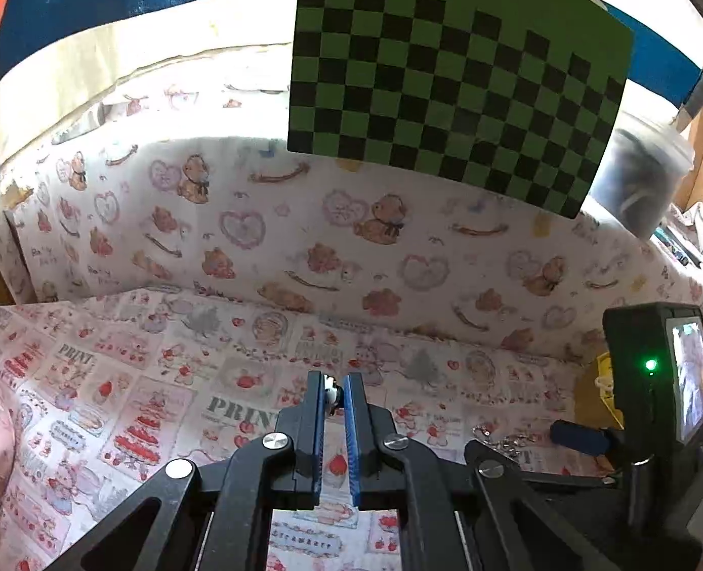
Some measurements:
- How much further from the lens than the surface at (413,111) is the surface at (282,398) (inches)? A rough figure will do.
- 2 inches
